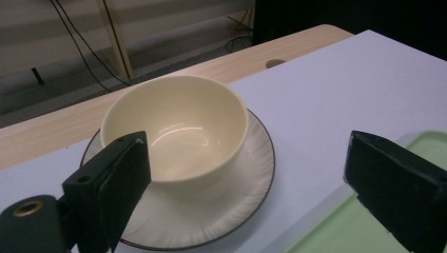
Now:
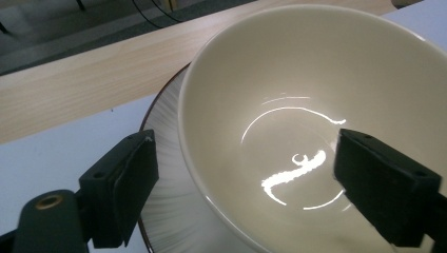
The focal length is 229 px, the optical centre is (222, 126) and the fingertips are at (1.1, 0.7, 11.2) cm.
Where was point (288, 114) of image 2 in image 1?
[178, 135]
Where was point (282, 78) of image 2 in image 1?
[168, 112]
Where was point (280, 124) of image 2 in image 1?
[173, 142]
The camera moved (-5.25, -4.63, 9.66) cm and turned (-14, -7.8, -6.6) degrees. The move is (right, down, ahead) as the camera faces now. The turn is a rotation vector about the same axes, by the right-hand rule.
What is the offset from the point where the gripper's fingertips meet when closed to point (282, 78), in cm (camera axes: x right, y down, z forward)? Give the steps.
In image 1: (168, 112)
Lens distortion: small
Corrected for the turn = (168, 112) rotated by (14, 7.8, 6.6) degrees = (204, 50)
Disparity in x = 204 − 282 = -78 px
Pixels from centre = 204 − 222 = -18 px
Depth = (focal length × move right − pixels from centre × move ahead) ÷ disparity = (229 × (-5.25) − (-18) × 9.66) ÷ (-78) = (-1202.25 − (-173.88)) ÷ (-78) = -1028.37 ÷ (-78) = 13.2 cm
Right of the camera = (x − centre x) × depth ÷ focal length = (282 − 222) × 13.2 ÷ 229 = 3.5 cm
Down from the camera = (y − centre y) × depth ÷ focal length = (78 − 126) × 13.2 ÷ 229 = -2.8 cm
Offset = (right, down, depth) − fingertips = (3.5, -2.8, 13.2) − (1.1, 0.7, 11.2) = (2.4, -3.5, 2.0) cm
Is that point where the fingertips would close? no
